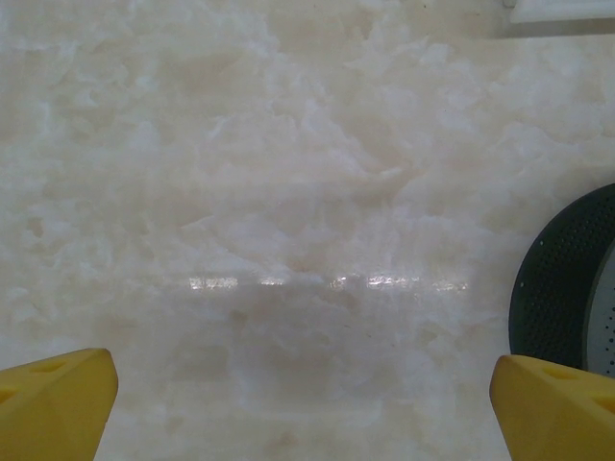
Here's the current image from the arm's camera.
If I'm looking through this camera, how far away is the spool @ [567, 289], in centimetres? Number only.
22.3
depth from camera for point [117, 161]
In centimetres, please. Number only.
25.0
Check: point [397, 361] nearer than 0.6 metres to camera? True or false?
true
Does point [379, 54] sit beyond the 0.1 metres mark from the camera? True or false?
true
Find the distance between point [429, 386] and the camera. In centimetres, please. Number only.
24.0
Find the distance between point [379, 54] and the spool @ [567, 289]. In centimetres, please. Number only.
18.9
